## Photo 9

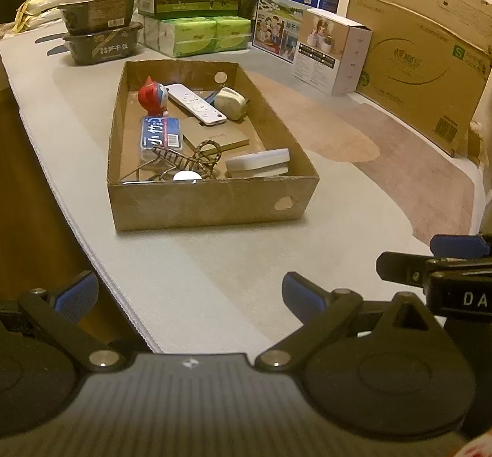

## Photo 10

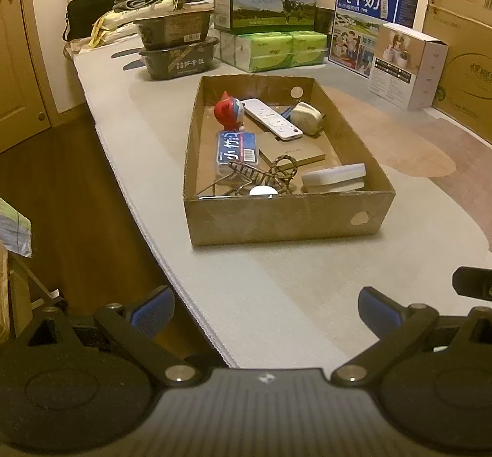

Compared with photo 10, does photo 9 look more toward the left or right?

Right.

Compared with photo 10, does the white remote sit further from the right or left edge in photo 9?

Right.

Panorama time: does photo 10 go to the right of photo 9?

No.

